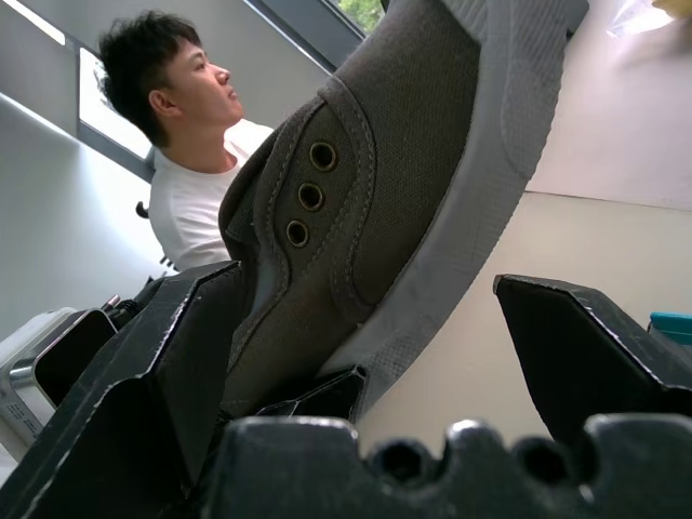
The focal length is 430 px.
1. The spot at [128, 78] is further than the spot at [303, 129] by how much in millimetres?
With the spot at [303, 129] set to zero depth, the spot at [128, 78] sits at 710 mm.
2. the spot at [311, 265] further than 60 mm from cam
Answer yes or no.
Yes
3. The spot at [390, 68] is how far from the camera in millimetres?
The spot at [390, 68] has a depth from the camera of 107 mm.
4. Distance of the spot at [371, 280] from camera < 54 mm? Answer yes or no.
No
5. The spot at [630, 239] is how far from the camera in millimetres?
The spot at [630, 239] appears at a camera distance of 283 mm.
